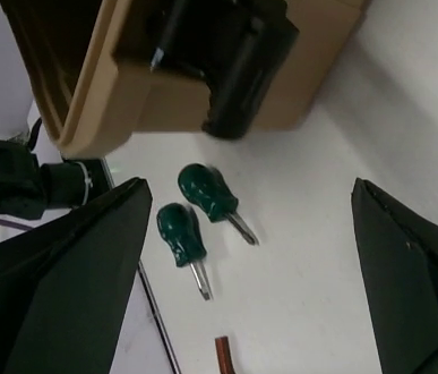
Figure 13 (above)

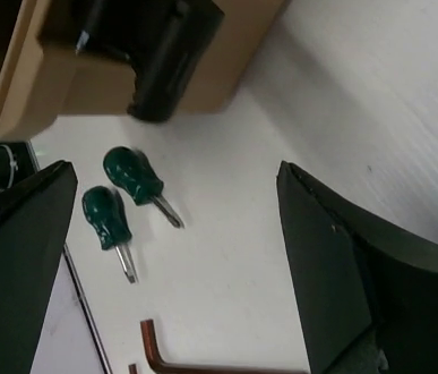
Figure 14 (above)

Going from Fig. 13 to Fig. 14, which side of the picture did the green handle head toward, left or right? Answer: Left.
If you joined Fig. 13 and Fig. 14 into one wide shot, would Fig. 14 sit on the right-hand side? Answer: Yes.
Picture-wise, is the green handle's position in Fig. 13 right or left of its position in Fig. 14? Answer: Right.
